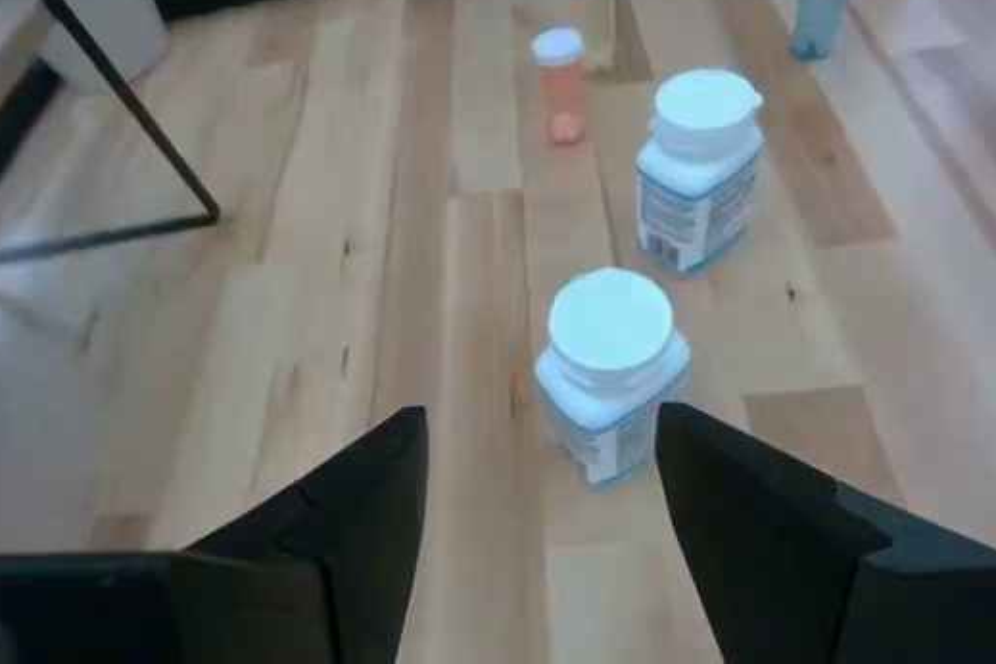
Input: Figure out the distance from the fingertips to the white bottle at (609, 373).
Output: I estimate 8.6 centimeters.
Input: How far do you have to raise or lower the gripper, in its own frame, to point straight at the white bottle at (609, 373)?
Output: You'd move 2.3 centimeters down.
